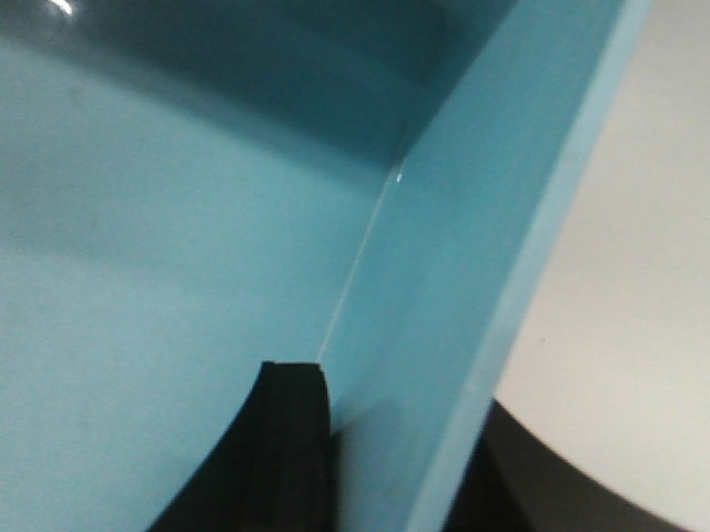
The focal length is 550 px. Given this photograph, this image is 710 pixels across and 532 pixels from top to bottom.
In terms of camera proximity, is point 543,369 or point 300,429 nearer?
point 300,429

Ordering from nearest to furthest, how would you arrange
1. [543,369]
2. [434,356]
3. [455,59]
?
[434,356], [455,59], [543,369]

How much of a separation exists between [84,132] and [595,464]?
0.23m

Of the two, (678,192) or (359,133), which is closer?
(359,133)

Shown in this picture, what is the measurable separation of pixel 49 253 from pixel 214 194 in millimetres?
55

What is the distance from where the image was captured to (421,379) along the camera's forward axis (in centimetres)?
8.4

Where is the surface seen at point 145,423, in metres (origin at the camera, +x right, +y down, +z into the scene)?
(-0.066, 0.056, 0.174)

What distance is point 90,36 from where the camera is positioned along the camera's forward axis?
158 millimetres

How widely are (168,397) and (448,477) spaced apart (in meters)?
0.13

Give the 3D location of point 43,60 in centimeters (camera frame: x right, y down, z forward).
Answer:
(-8.9, -5.4, 15.9)

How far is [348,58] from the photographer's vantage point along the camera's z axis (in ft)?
0.56

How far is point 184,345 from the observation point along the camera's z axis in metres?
0.18

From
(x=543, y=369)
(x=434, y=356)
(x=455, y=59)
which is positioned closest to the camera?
(x=434, y=356)

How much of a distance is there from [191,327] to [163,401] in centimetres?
2.4

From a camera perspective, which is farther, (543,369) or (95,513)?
(543,369)

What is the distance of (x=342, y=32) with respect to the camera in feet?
0.56

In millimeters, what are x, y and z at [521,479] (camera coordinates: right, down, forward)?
(21, 29, 69)

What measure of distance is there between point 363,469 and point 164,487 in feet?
0.37

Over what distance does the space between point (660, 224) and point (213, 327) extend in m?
0.18

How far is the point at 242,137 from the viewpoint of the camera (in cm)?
17.4

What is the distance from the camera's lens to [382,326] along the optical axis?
0.12 m

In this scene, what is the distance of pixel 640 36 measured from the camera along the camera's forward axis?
0.687ft

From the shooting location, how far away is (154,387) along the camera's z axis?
0.579 feet
